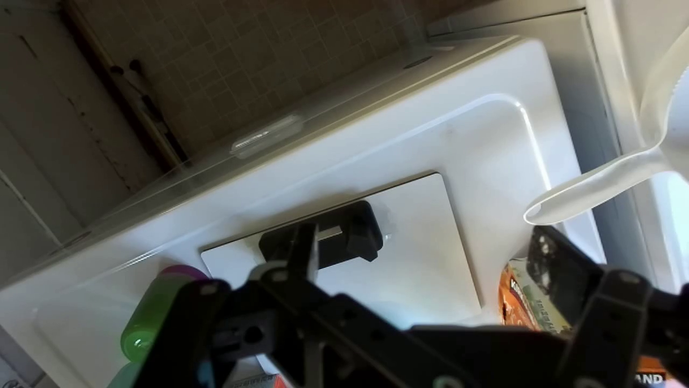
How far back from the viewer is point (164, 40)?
123.6cm

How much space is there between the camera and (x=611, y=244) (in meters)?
0.572

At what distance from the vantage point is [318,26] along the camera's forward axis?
1208 millimetres

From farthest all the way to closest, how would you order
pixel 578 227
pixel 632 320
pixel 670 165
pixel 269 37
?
pixel 269 37
pixel 578 227
pixel 670 165
pixel 632 320

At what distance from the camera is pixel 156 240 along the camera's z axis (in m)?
0.473

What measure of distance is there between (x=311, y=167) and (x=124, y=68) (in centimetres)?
109.3

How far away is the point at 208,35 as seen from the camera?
1226 mm

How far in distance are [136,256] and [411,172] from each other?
0.345 metres

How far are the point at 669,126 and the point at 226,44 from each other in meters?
1.159

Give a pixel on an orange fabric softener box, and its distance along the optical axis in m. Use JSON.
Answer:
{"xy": [518, 302], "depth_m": 0.429}

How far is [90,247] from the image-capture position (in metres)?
0.478

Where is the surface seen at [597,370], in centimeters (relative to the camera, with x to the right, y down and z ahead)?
(4.6, 3.2, 7.2)

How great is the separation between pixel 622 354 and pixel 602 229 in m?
0.597

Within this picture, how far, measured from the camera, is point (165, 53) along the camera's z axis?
1.248 meters

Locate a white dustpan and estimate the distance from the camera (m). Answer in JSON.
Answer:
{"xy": [603, 188], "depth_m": 0.370}

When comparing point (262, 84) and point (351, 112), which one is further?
point (262, 84)

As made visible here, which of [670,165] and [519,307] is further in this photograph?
[519,307]

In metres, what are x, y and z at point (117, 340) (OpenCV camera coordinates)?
(-0.307, 0.194, 0.526)

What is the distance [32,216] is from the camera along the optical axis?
0.881 m
